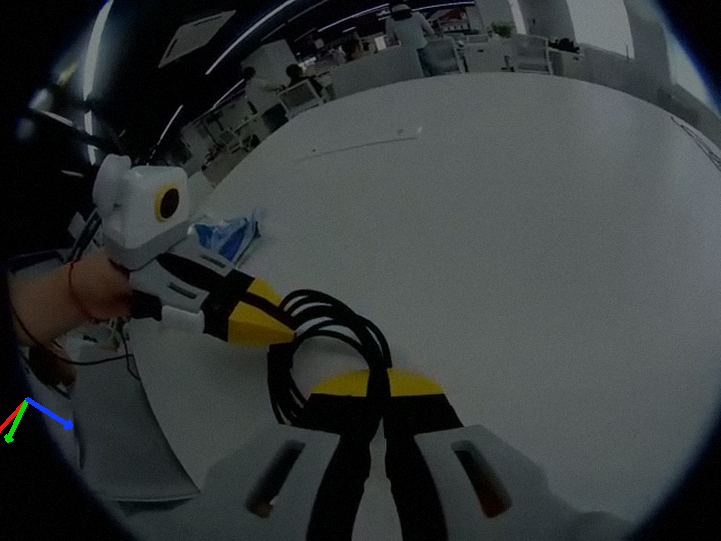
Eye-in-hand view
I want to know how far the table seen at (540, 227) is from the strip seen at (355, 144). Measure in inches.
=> 13.8 inches
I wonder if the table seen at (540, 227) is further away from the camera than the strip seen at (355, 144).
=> no
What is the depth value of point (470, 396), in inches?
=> 4.8 inches
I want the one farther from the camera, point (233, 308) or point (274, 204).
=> point (274, 204)
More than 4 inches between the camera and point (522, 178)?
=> yes
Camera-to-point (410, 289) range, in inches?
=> 7.3 inches
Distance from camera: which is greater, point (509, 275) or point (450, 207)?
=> point (450, 207)
